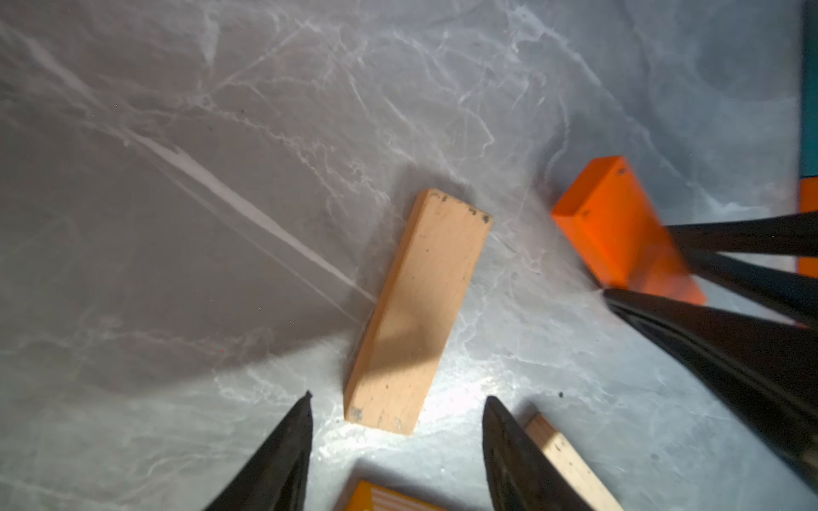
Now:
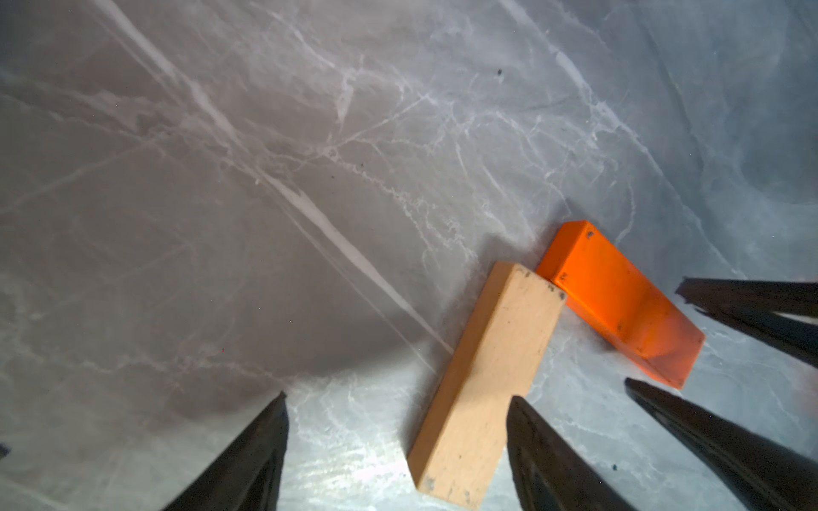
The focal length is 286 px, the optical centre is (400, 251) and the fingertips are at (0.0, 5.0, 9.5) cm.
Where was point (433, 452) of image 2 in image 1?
[358, 385]
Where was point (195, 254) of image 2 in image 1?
[73, 226]
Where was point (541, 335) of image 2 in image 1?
[465, 261]
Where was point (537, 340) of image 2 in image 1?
[461, 267]
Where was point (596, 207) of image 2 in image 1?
[522, 129]
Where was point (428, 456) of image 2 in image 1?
[354, 388]
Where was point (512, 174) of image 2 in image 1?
[420, 103]
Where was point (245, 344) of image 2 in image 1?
[147, 313]
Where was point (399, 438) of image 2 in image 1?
[328, 386]
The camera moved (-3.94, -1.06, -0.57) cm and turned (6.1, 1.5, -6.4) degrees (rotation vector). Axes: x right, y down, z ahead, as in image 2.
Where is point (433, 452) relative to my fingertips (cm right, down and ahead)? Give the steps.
Same point in image 1: (358, 385)
Lens distortion: small
Without the rotation = (358, 385) rotated by (-6.1, -1.5, 6.4) degrees = (330, 419)
Parallax in x = 330 − 433 = -103 px
Pixels from centre = 330 − 400 = -70 px
Depth = (focal length × move right − pixels from centre × move ahead) ÷ parallax = (286 × (-3.94) − (-70) × (-0.57)) ÷ (-103) = (-1126.84 − 39.9) ÷ (-103) = -1166.74 ÷ (-103) = 11.3 cm
Right of the camera ≈ 1.3 cm
Down from the camera ≈ 7.4 cm
From the fingertips = (right, down, depth) − fingertips = (1.3, 7.4, 11.3) − (0.0, 5.0, 9.5) = (1.3, 2.4, 1.8) cm
Between the fingers? no
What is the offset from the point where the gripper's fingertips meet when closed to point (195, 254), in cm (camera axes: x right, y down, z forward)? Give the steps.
Same point in image 1: (73, 226)
Lens distortion: small
Without the rotation = (73, 226) rotated by (-6.1, -1.5, 6.4) degrees = (62, 219)
Parallax in x = 62 − 195 = -133 px
Pixels from centre = 62 − 400 = -338 px
Depth = (focal length × move right − pixels from centre × move ahead) ÷ parallax = (286 × (-3.94) − (-338) × (-0.57)) ÷ (-133) = (-1126.84 − 192.66) ÷ (-133) = -1319.5 ÷ (-133) = 9.9 cm
Right of the camera = (x − centre x) × depth ÷ focal length = (195 − 400) × 9.9 ÷ 286 = -7.1 cm
Down from the camera = (y − centre y) × depth ÷ focal length = (254 − 251) × 9.9 ÷ 286 = 0.1 cm
From the fingertips = (right, down, depth) − fingertips = (-7.1, 0.1, 9.9) − (0.0, 5.0, 9.5) = (-7.1, -4.9, 0.4) cm
Between the fingers? no
